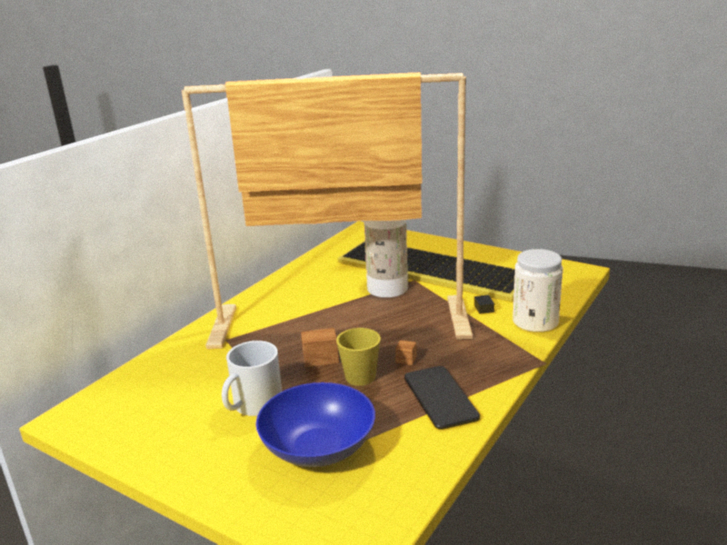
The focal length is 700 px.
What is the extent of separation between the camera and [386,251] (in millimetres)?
1439

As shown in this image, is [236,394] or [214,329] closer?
[236,394]

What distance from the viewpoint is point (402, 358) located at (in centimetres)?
124.4

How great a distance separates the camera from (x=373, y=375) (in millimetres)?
1198

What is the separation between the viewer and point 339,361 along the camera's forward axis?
126.7cm

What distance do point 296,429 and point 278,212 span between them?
41.9cm

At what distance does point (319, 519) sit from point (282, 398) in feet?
0.738

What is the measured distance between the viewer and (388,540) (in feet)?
2.914

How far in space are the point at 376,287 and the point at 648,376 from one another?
163.1 cm

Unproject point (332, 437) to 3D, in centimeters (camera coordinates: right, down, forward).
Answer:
(-4.8, 25.2, 107.0)

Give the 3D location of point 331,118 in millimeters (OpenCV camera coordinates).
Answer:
(-56, -266, 1208)

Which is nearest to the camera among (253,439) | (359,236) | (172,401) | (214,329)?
(253,439)

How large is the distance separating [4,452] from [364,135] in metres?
0.822

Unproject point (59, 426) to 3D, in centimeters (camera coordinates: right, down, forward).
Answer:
(-49.2, 25.0, 113.4)

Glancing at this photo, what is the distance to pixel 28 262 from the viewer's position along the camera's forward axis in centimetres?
116.1

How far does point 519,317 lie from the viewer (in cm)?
133.0

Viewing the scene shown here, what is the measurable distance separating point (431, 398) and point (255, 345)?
30.3 centimetres

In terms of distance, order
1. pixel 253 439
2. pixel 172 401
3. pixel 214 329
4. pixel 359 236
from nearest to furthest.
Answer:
pixel 253 439, pixel 172 401, pixel 214 329, pixel 359 236

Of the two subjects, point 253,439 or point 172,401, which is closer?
point 253,439

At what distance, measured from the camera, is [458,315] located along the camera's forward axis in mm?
1375

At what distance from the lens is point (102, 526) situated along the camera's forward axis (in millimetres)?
1414

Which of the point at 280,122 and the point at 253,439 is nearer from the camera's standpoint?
the point at 253,439

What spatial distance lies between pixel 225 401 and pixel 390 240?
0.508 m
